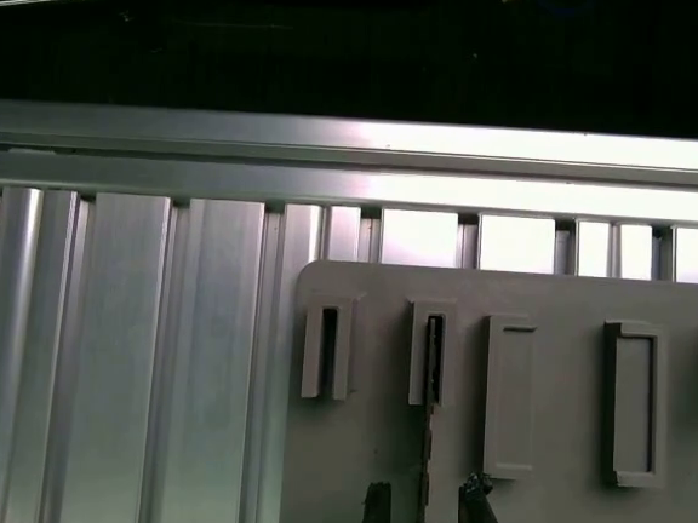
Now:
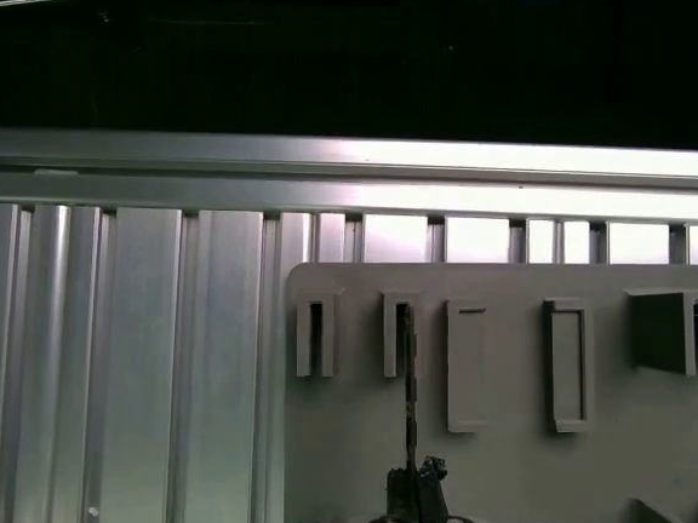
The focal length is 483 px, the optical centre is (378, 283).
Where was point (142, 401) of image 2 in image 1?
[114, 419]
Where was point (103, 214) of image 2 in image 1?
[81, 200]
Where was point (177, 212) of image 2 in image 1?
[165, 200]
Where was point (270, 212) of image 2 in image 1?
[274, 203]
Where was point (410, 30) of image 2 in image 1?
[434, 37]
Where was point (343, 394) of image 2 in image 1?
[351, 421]
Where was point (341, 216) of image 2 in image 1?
[356, 210]
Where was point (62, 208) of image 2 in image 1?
[34, 192]
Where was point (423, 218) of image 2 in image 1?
[453, 216]
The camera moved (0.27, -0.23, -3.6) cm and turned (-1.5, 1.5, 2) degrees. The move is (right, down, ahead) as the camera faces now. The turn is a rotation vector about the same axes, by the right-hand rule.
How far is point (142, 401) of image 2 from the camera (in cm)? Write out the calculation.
In image 1: (114, 419)
Lens distortion: small
With the camera's turn undone = (114, 419) rotated by (1.5, -1.5, -2) degrees = (104, 417)
Disparity in x = 104 - 142 = -38 px
Pixels from centre = 104 - 378 = -274 px
Depth = (focal length * move right - pixels from centre * move ahead) / disparity = (483 * 0.27 - (-274) * (-3.6)) / (-38) = (130.41 - 986.4) / (-38) = -855.99 / (-38) = 22.5 cm
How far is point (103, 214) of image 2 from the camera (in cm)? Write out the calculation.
In image 1: (81, 200)
Lens distortion: small
With the camera's turn undone = (81, 200) rotated by (1.5, -1.5, -2) degrees = (59, 196)
Disparity in x = 59 - 103 = -44 px
Pixels from centre = 59 - 378 = -319 px
Depth = (focal length * move right - pixels from centre * move ahead) / disparity = (483 * 0.27 - (-319) * (-3.6)) / (-44) = (130.41 - 1148.4) / (-44) = -1017.99 / (-44) = 23.1 cm
